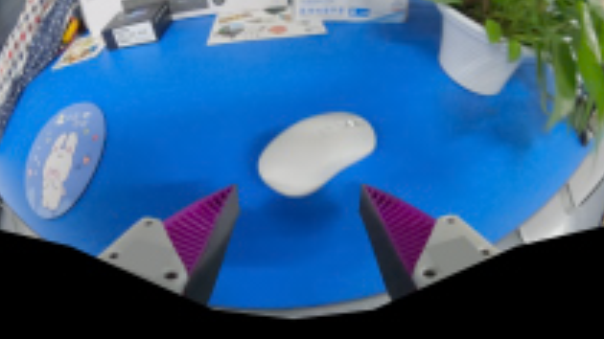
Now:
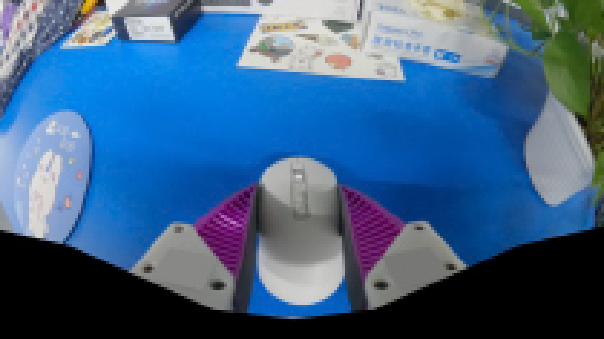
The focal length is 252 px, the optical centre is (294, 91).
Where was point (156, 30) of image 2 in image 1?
[140, 34]
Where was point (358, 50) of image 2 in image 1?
[291, 21]
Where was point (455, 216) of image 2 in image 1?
[381, 100]
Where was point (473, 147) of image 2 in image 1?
[387, 62]
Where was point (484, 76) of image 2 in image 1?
[395, 22]
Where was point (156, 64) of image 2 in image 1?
[145, 57]
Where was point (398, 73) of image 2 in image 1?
[322, 29]
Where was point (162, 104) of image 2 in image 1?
[157, 77]
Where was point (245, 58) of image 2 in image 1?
[211, 41]
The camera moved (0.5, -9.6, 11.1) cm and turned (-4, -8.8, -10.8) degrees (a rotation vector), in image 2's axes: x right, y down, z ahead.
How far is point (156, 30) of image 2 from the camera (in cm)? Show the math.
In image 1: (140, 34)
Lens distortion: too large to triangulate
Depth by eye: about 33.5 cm
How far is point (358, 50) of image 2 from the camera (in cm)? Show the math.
In image 1: (291, 21)
Lens distortion: small
Without the rotation = (291, 21) rotated by (4, 8.8, 10.8) degrees = (346, 5)
Shift in y = 5 - 50 = -45 px
Pixels from centre = 5 - 91 = -86 px
Depth = (focal length * move down - pixels from centre * move ahead) / shift = (252 * (-9.6) - (-86) * 11.1) / (-45) = (-2419.2 - (-954.6)) / (-45) = -1464.6 / (-45) = 32.5 cm
